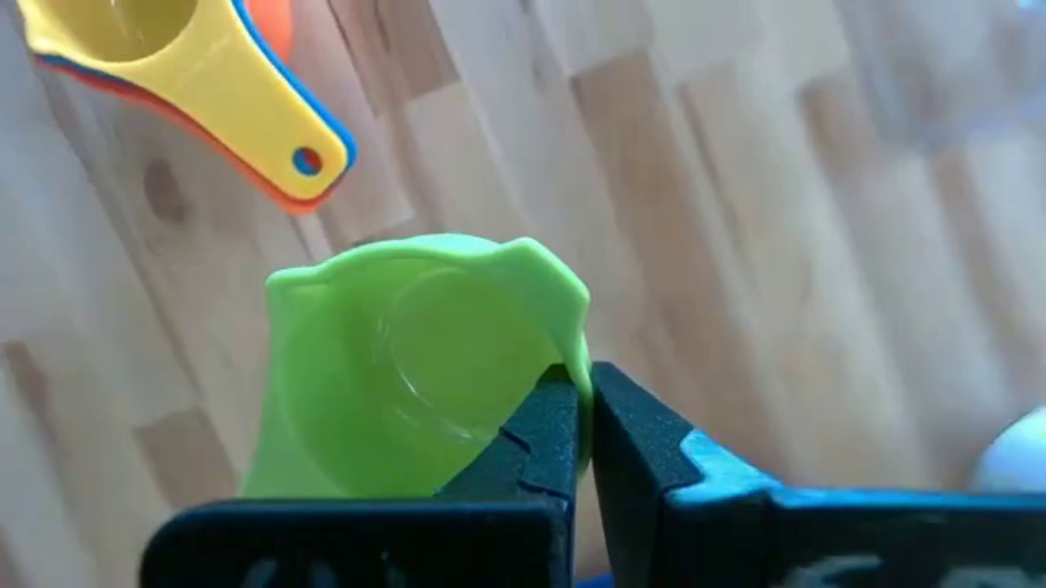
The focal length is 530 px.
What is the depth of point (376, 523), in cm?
3.4
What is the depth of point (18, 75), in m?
0.252
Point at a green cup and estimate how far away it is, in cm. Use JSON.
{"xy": [427, 324], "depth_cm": 12.8}
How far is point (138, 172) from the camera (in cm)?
25.4
